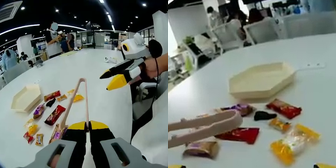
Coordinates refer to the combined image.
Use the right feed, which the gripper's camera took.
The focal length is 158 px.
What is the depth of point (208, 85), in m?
0.65
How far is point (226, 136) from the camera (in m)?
0.31
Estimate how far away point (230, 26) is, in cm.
208.1
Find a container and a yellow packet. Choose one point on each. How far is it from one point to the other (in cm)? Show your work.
Container: at (262, 81), depth ≈ 50.3 cm
Yellow packet: at (292, 140), depth ≈ 23.5 cm
Gap in the image plane ≈ 11.7 cm
Depth gap = 50.3 - 23.5 = 26.8 cm
Distance = √(gap in the image plane² + depth gap²) = √(11.7² + 26.8²) = 29.2 cm
